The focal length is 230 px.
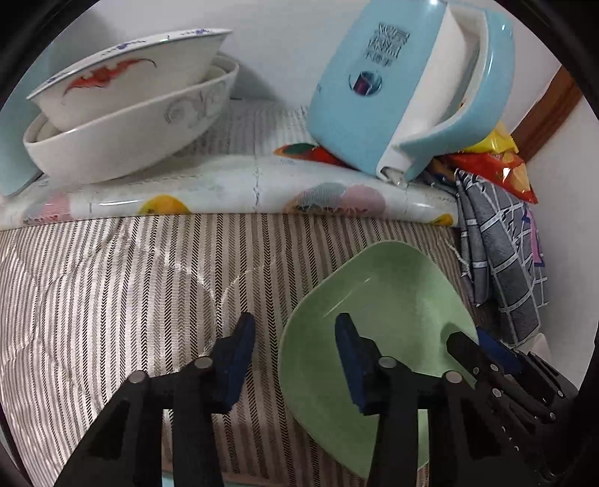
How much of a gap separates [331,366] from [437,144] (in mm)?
164

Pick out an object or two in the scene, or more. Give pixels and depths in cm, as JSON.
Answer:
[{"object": "rolled fruit-print sheet", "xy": [243, 191], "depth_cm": 14.0}, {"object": "pale green plate", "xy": [392, 311], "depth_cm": 15.2}]

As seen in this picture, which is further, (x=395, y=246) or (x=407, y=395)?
(x=395, y=246)

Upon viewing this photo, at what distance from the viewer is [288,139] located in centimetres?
21.1

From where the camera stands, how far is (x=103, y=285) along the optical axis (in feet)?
0.365

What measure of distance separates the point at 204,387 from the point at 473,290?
24.8cm

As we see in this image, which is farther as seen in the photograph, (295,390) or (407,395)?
(295,390)

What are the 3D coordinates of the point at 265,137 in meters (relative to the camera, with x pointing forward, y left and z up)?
(0.204, 0.030, 0.122)

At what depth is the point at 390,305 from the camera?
15.3cm

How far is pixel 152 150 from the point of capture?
11.1 cm

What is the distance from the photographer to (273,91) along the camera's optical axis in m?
0.239

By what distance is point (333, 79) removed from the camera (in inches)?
6.13

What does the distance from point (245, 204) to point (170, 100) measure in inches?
3.27

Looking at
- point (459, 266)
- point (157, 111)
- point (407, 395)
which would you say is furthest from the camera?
point (459, 266)

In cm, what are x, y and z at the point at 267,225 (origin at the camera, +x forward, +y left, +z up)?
(16.2, 2.0, 2.5)

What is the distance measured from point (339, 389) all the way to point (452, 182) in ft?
0.764

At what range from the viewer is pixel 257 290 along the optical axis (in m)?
0.140

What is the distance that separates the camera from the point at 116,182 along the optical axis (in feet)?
0.387
